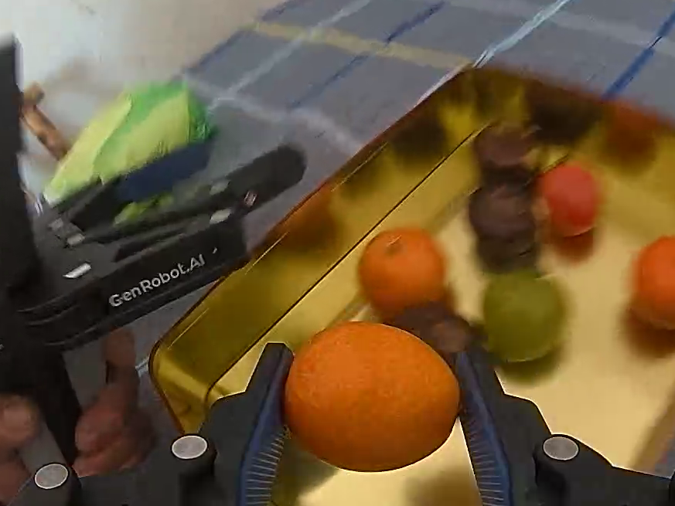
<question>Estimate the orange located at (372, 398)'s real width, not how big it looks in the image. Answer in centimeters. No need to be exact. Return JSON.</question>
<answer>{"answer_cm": 4}</answer>
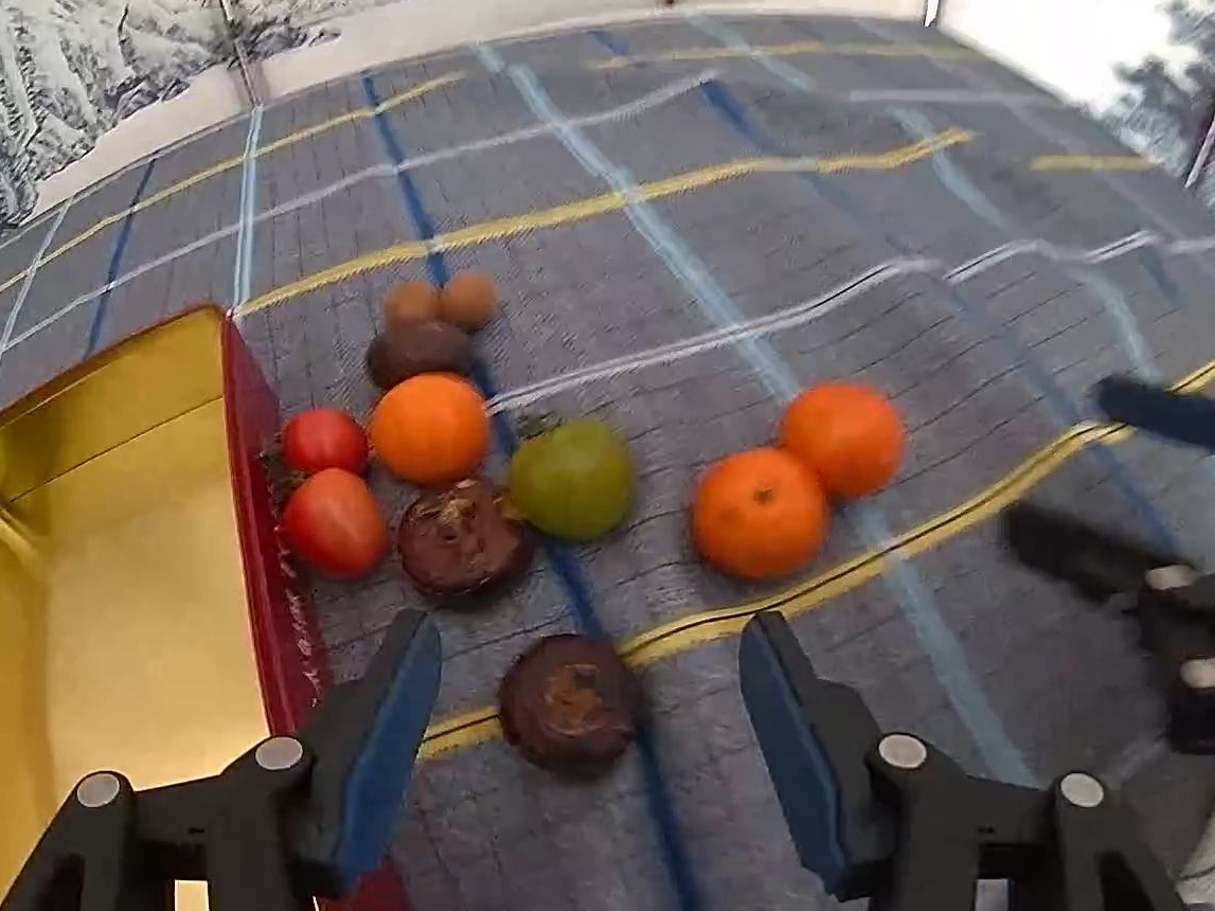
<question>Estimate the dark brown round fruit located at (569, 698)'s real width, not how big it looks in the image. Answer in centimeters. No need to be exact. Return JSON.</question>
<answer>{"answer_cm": 4}</answer>
